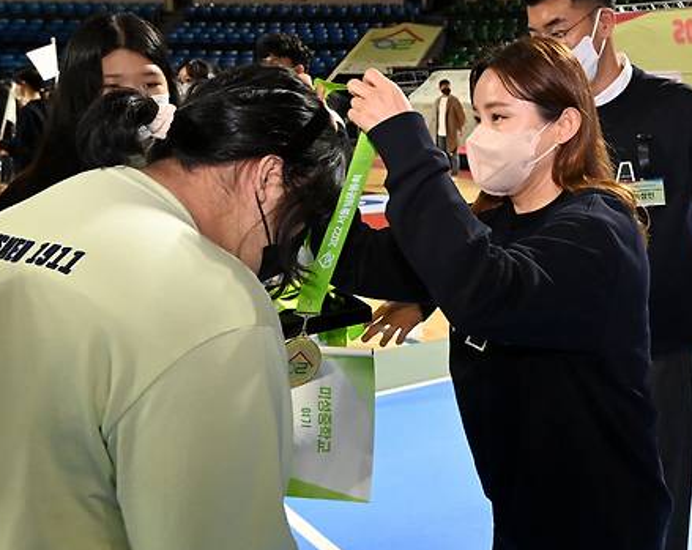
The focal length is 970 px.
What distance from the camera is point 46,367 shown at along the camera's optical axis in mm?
896

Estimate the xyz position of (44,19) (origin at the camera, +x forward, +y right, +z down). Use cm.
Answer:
(2298, -698, -591)

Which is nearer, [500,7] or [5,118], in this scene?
[5,118]

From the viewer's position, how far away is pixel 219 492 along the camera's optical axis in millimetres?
896

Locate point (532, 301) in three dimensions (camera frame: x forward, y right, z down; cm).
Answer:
(147, 28, 4)

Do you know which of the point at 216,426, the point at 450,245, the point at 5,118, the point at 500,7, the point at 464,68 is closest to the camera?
the point at 216,426

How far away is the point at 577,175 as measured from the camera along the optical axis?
172cm

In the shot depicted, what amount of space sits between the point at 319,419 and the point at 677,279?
3.21 ft

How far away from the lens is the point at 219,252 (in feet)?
3.18

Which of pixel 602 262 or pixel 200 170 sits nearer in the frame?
pixel 200 170

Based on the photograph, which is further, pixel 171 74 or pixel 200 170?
pixel 171 74

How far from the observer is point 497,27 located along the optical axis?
75.2ft

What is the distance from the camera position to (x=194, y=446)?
879 mm

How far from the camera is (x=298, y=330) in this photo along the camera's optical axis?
66.7 inches

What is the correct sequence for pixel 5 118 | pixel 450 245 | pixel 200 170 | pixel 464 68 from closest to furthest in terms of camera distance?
pixel 200 170 → pixel 450 245 → pixel 5 118 → pixel 464 68

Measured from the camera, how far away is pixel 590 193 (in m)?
1.66

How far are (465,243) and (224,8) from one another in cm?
2398

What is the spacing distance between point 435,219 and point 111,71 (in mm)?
1046

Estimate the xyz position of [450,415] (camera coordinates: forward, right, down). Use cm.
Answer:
(455, 49, 66)

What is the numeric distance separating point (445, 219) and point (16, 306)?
717mm

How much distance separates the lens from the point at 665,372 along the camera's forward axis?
221 cm

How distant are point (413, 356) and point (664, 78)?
3.36 m

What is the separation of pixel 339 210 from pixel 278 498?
59cm
